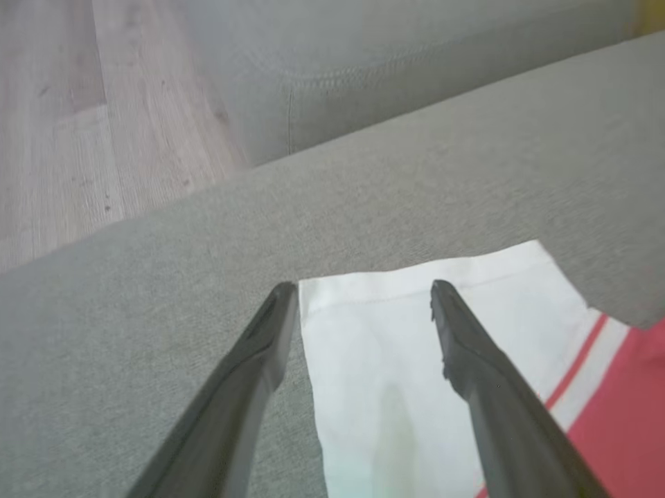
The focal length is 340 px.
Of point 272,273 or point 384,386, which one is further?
point 272,273

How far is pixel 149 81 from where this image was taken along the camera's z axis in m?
0.91

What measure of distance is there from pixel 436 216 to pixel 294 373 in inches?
4.77

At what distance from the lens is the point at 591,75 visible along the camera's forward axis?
0.27 meters

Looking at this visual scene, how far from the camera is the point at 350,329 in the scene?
170 millimetres

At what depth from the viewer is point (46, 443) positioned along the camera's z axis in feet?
0.53

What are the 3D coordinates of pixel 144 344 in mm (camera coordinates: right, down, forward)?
(-99, 51, 182)

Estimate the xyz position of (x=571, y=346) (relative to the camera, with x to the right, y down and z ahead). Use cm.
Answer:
(11.5, 4.7, 14.9)

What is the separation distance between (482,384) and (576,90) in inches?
11.58

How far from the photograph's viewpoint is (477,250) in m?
0.18

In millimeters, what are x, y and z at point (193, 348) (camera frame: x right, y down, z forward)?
(-71, 51, 177)

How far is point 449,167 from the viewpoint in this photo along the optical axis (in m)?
0.22

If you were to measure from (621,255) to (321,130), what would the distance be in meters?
0.29

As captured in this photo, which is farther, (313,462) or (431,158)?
(431,158)

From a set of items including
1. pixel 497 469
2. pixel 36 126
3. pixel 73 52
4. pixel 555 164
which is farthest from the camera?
pixel 73 52

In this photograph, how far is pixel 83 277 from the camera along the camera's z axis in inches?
8.53

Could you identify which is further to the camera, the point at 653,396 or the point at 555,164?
the point at 555,164

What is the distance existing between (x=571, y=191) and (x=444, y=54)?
0.24m

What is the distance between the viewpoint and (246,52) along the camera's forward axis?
1.251ft

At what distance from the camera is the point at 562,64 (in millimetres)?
284

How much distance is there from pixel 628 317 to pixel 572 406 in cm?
6.1

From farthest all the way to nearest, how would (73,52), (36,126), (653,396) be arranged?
1. (73,52)
2. (36,126)
3. (653,396)

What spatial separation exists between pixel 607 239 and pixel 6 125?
122.4 centimetres
